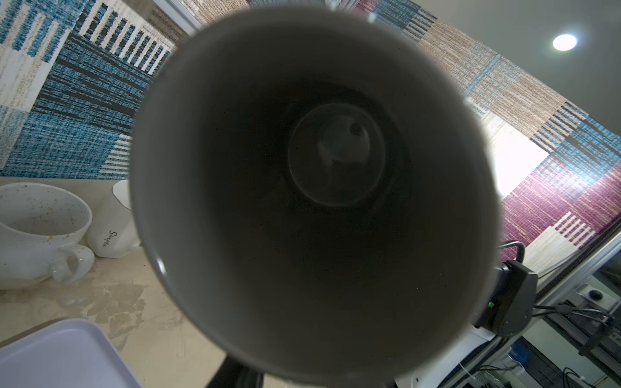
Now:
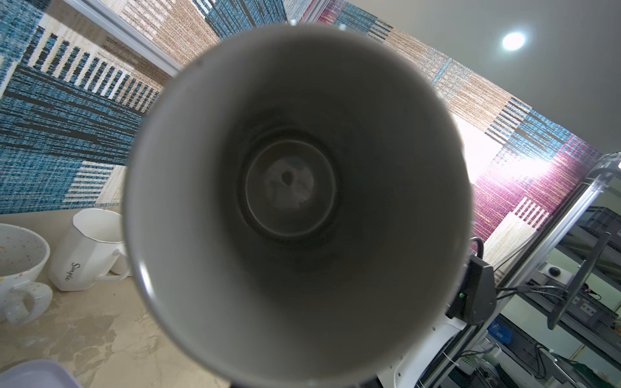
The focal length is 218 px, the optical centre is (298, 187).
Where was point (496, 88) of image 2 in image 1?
[549, 90]
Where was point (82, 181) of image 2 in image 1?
[117, 154]
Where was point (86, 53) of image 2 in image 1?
[132, 26]
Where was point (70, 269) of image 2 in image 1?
[107, 236]
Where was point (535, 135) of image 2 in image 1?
[589, 145]
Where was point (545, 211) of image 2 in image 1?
[591, 230]
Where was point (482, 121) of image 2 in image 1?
[528, 125]
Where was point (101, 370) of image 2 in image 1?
[132, 336]
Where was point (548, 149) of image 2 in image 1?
[602, 161]
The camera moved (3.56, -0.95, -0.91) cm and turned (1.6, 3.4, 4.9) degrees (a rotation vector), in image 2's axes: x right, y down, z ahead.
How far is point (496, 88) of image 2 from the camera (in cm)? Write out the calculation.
Same point in image 1: (549, 90)
Lens distortion: small, but non-square pixels can throw off triangulation
Estimated depth ~ 69.3 cm
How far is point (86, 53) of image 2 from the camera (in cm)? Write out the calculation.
Same point in image 1: (132, 26)
Lens distortion: small, but non-square pixels can throw off triangulation
Estimated depth ~ 38.2 cm
